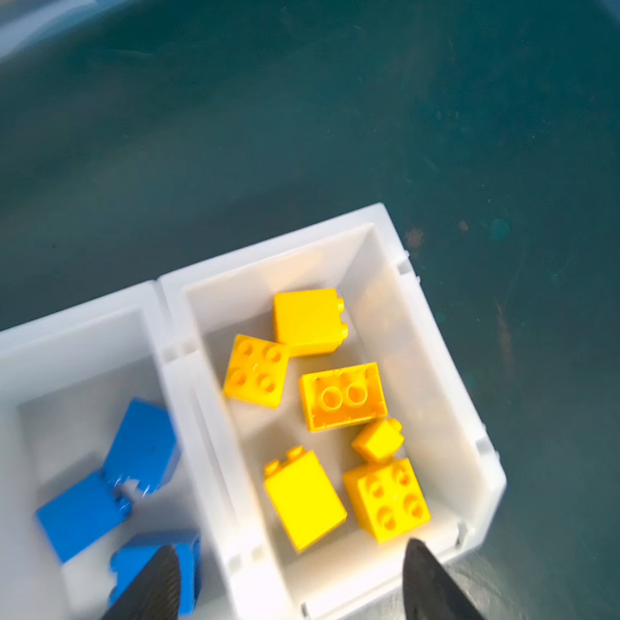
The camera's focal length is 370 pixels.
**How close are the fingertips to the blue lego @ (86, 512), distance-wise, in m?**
I'd put it at 0.159 meters.

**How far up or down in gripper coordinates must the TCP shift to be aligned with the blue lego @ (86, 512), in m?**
It's 0.087 meters down.

